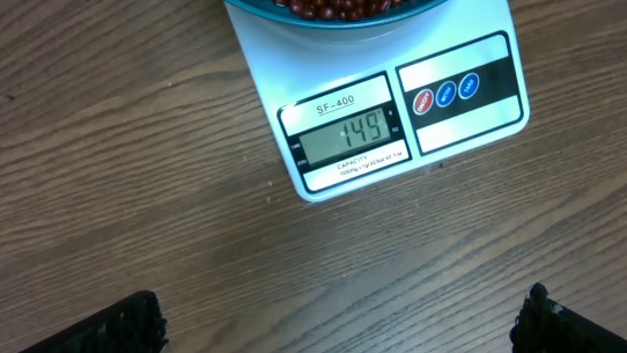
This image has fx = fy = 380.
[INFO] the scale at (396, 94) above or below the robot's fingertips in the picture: Above.
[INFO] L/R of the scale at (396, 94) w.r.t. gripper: Right.
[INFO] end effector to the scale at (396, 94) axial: 5.9 in.
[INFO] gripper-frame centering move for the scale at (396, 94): 1.1 in to the right / 0.8 in up.
